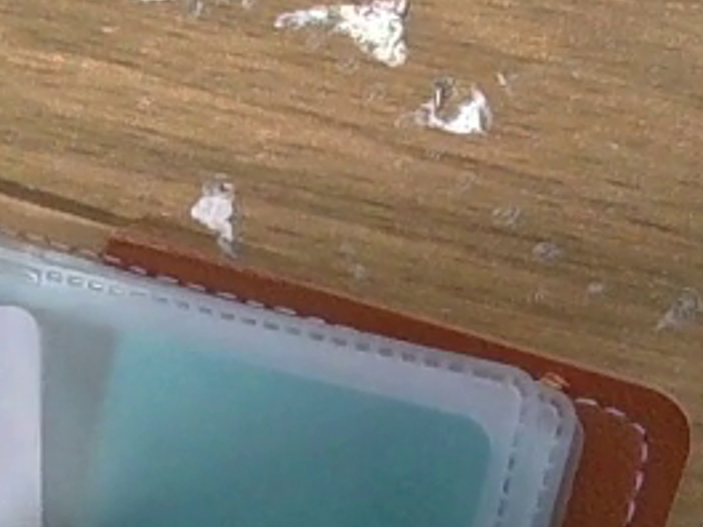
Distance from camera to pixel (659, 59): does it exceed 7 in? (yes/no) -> no
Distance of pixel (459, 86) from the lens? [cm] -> 10.2 cm
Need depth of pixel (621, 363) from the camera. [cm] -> 9.9 cm
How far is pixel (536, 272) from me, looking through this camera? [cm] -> 10.0 cm
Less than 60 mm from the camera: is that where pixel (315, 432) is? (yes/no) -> no
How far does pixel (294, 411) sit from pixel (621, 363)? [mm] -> 31 mm
